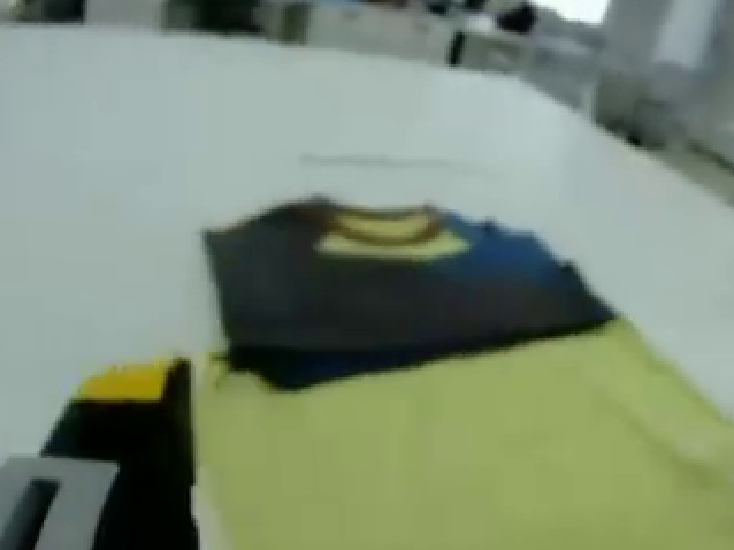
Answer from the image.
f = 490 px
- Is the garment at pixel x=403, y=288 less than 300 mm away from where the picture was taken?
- No.
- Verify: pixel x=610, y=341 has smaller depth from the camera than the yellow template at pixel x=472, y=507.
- No.
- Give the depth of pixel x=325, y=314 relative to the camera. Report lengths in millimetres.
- Approximately 350 mm.
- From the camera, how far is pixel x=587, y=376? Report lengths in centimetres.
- Approximately 34.0 cm.
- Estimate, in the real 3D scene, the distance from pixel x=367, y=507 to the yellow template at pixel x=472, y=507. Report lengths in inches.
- Approximately 2.2 in.
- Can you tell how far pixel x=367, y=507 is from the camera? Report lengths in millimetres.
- Approximately 238 mm.
